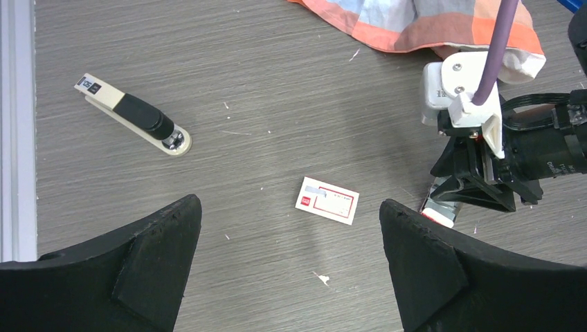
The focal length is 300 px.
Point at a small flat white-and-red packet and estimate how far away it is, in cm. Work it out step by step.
Location: (327, 200)
Edge pixels: (299, 191), (355, 209)
Size in the image = √((355 - 299)² + (209 - 191)²) = 59 px
Actual size ≈ 6.8 cm
Depth = focal length × actual size / size in the image = 300 × 6.8 / 59 = 34.6 cm
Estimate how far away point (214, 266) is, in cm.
34.2
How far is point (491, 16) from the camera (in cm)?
33.9
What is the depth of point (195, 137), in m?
0.38
